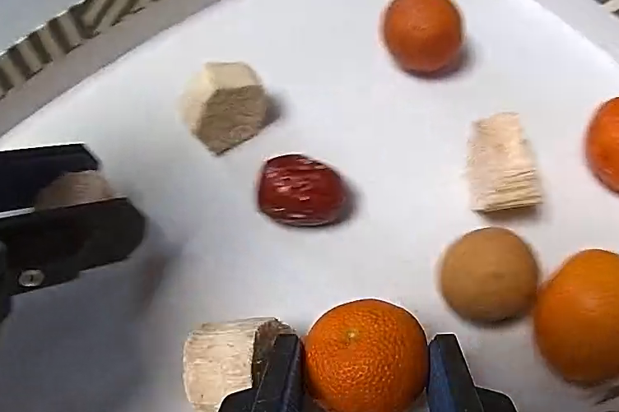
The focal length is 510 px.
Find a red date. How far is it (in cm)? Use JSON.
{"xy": [300, 189], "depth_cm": 14.6}
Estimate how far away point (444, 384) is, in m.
0.10
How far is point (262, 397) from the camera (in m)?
0.09
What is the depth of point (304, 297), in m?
0.14
